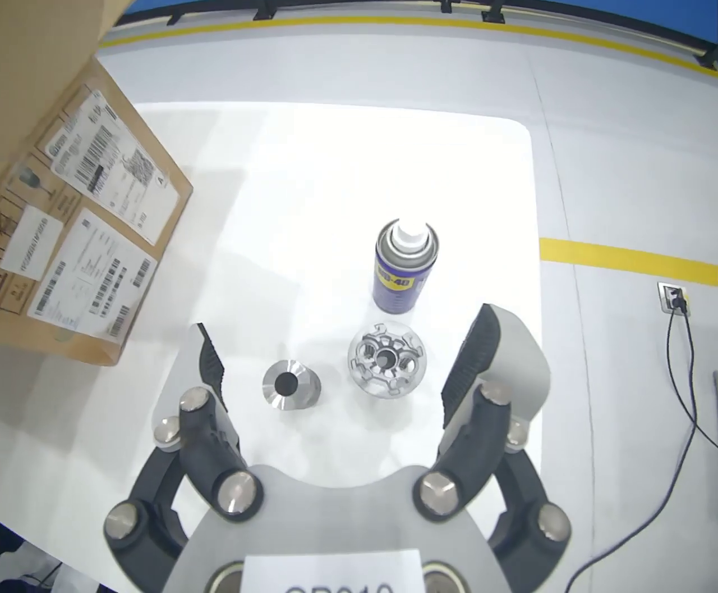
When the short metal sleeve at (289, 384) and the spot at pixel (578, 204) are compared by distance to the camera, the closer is the short metal sleeve at (289, 384).
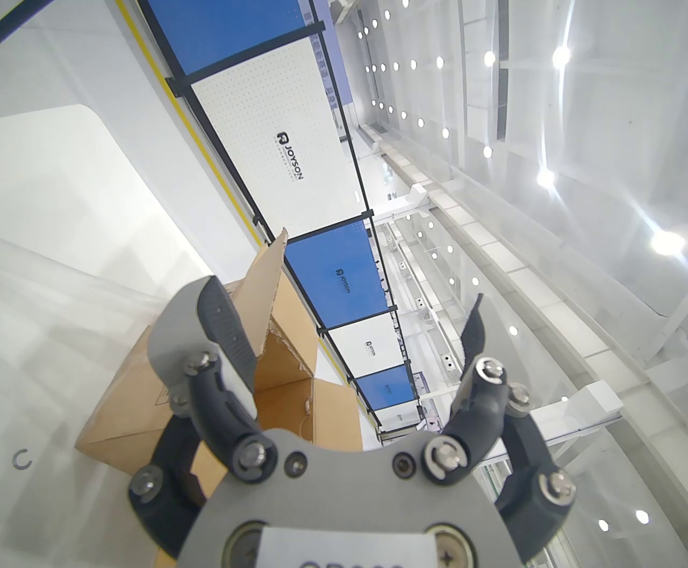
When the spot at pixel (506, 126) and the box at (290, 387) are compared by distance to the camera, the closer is the box at (290, 387).
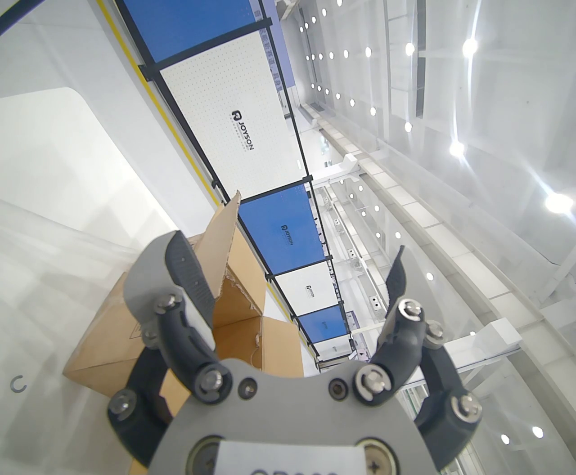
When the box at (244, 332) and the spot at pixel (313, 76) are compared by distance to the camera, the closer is the box at (244, 332).
